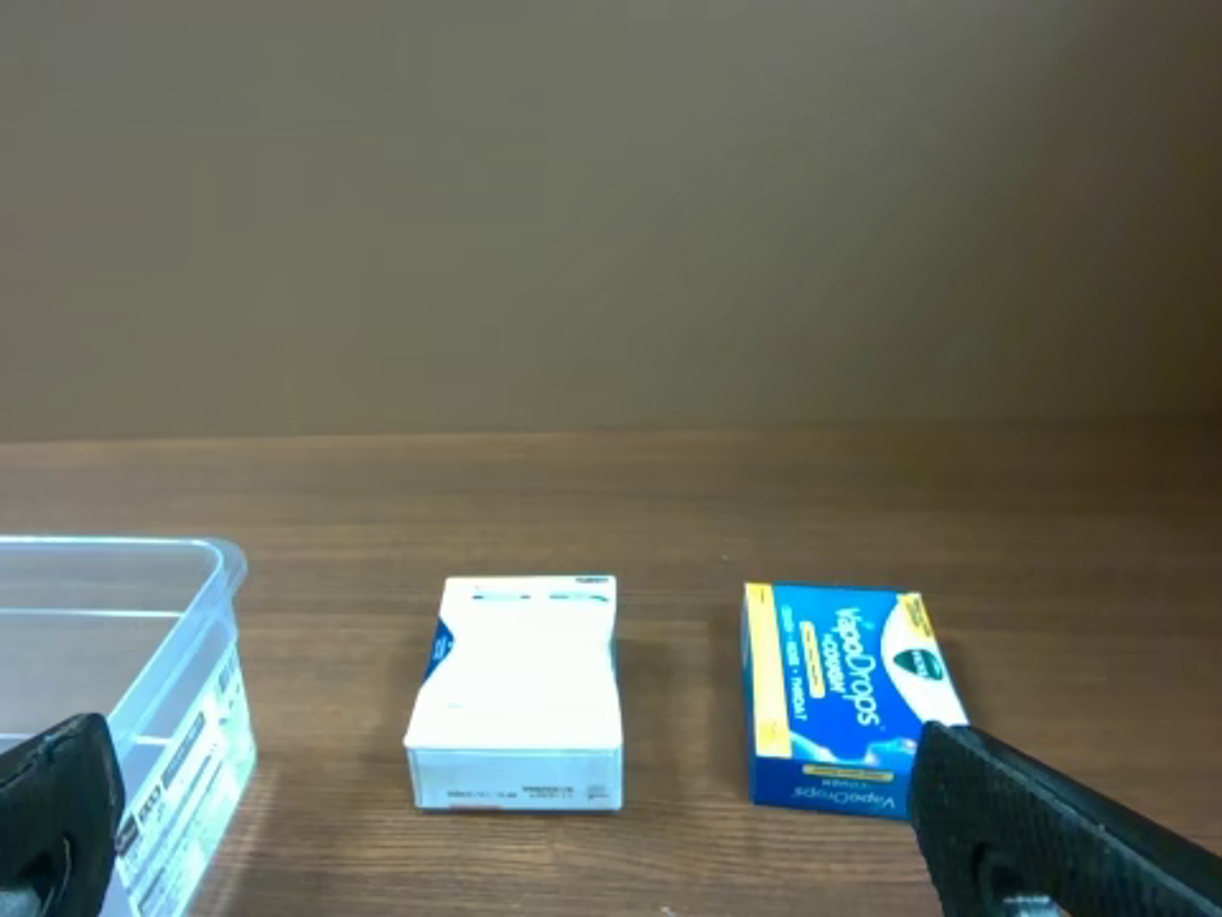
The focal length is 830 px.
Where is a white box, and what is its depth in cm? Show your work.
Pixel: (523, 694)
Edge pixels: (418, 694), (617, 694)
Span in pixels = 617 - 418 = 199 px
Physical span: about 7.7 cm
Distance from the camera = focal length * physical span / span in pixels = 830 * 7.7 / 199 = 32.1 cm
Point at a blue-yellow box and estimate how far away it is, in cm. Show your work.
Pixel: (846, 694)
Edge pixels: (744, 700), (958, 700)
Span in pixels = 958 - 744 = 214 px
Physical span: about 8.1 cm
Distance from the camera = focal length * physical span / span in pixels = 830 * 8.1 / 214 = 31.4 cm
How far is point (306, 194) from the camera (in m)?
0.560
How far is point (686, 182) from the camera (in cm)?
55.2
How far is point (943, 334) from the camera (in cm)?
59.7
